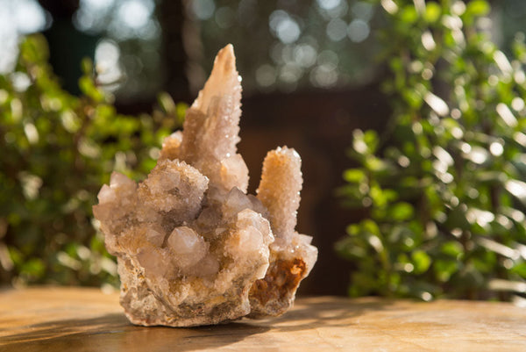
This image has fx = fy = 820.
The width of the spirit quartz specimen near <206, 221> is 82 mm.
The spirit quartz specimen near <206, 221> has a depth from the camera of 297 mm.
